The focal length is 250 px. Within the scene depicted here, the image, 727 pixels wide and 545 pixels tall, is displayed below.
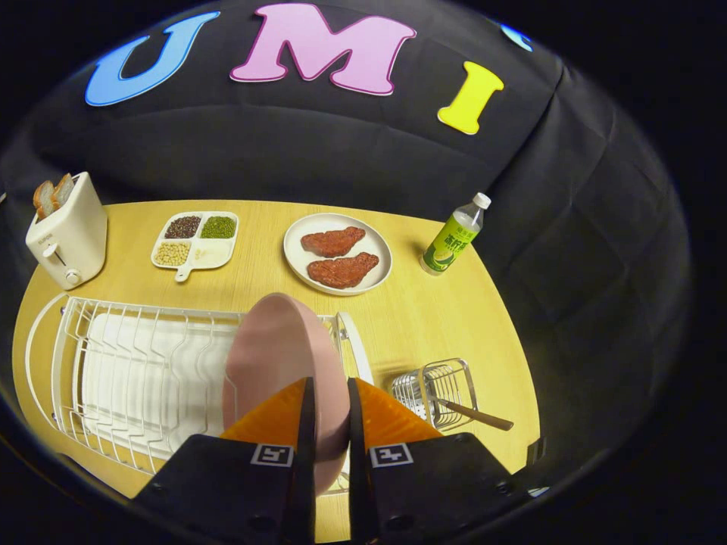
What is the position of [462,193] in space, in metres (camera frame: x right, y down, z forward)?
(0.350, -0.316, 0.780)

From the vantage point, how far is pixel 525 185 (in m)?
0.696

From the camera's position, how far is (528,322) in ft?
2.612

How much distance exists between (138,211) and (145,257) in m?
0.185

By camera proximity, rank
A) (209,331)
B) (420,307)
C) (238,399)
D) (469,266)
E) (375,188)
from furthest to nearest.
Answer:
1. (375,188)
2. (469,266)
3. (420,307)
4. (209,331)
5. (238,399)

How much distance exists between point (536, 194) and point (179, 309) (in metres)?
1.011

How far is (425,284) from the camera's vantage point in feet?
1.573

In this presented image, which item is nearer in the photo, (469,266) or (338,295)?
(338,295)

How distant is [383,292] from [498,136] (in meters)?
0.696

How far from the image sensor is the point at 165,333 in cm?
24.9

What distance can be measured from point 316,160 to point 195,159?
291 mm

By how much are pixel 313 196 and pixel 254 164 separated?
189 millimetres

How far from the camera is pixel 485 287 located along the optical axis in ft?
1.760

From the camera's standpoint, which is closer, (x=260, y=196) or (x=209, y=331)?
(x=209, y=331)

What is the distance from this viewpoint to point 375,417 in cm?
9.4

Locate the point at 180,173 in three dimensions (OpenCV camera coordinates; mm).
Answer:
(-419, -278, 422)

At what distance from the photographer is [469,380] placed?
263 millimetres

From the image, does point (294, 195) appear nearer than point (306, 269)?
No

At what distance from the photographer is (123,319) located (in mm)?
226

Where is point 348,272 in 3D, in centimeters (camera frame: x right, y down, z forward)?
(-2.4, 0.1, 41.6)

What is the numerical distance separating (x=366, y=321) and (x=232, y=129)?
1.720ft

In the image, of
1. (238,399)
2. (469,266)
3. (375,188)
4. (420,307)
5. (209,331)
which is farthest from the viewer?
(375,188)

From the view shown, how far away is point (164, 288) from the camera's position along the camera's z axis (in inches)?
11.70
